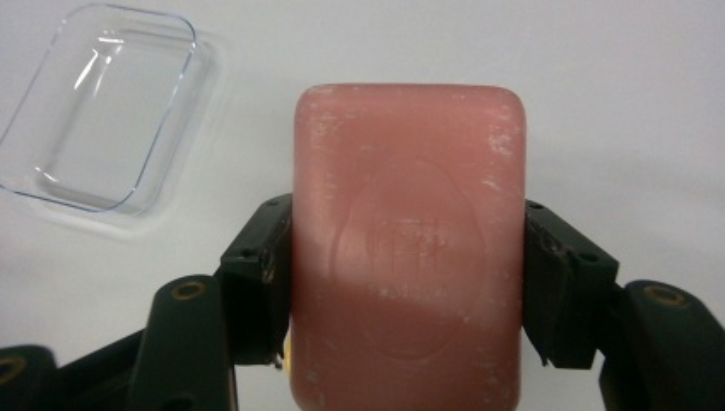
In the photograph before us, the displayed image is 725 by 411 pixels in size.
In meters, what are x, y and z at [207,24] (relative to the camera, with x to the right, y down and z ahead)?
(-0.111, -0.130, 0.266)

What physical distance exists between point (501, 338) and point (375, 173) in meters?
0.040

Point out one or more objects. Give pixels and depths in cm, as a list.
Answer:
- pink soap bar [407,249]: 7.0 cm

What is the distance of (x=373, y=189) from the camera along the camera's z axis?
0.230 feet

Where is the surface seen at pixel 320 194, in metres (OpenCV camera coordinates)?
(-0.008, -0.002, 0.071)

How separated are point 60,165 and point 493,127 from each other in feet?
0.939

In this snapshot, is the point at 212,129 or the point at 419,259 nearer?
the point at 419,259

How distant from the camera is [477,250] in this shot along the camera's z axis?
0.233 feet

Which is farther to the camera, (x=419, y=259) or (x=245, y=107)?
(x=245, y=107)

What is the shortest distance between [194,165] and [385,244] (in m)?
0.206

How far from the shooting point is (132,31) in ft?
0.880

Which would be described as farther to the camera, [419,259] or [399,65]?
[399,65]

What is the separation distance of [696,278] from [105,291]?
33.9cm

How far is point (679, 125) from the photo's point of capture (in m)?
0.222

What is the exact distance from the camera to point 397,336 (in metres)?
0.071

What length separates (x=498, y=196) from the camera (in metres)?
0.072

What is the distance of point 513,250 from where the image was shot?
0.073 metres

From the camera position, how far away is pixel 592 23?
244 millimetres
